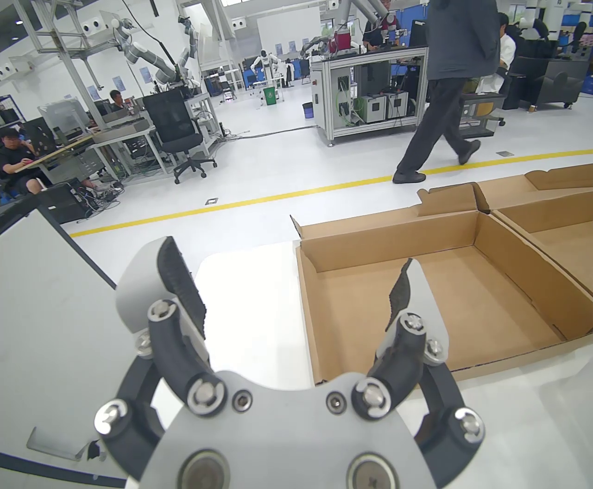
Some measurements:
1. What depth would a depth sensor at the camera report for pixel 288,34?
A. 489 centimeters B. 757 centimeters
A
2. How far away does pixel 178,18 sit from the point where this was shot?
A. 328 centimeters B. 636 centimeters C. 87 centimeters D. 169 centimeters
A
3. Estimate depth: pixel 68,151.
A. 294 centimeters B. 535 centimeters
A
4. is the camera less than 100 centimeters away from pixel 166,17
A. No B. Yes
A
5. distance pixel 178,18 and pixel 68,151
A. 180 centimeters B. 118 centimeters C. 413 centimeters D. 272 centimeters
D
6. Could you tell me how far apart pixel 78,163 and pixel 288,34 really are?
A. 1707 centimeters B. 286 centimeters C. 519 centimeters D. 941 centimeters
C
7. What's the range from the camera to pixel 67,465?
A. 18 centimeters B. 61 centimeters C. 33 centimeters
C
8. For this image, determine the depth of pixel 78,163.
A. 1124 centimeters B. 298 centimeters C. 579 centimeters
B
